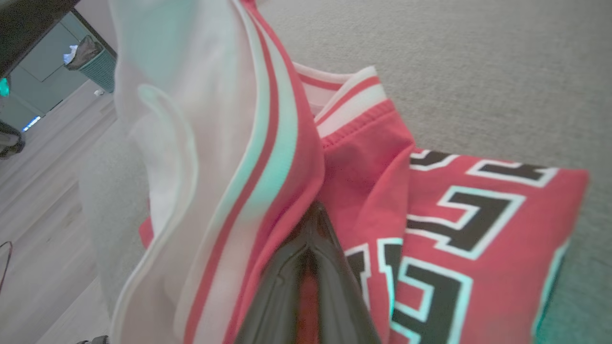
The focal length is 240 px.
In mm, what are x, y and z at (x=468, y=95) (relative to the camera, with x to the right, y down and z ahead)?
(96, -57, 137)

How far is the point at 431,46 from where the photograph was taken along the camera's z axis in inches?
6.24

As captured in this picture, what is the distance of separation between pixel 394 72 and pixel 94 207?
13.79 inches

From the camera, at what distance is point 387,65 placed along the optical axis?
174mm

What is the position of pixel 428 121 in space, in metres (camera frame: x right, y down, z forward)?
(0.071, -0.041, 0.137)

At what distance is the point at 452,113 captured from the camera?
13.4 cm

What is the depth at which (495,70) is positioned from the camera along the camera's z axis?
0.14 meters

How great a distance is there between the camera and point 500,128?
0.12 m

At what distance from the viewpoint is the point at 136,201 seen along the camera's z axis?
0.763ft

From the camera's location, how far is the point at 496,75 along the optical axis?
0.445ft

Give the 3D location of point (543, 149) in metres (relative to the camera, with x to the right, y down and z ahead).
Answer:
(0.109, -0.019, 0.104)

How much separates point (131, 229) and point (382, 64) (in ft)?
0.85

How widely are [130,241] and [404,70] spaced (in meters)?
0.27

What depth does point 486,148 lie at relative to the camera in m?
0.12

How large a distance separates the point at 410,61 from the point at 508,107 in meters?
0.07

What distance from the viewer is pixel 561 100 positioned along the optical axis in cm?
11.3
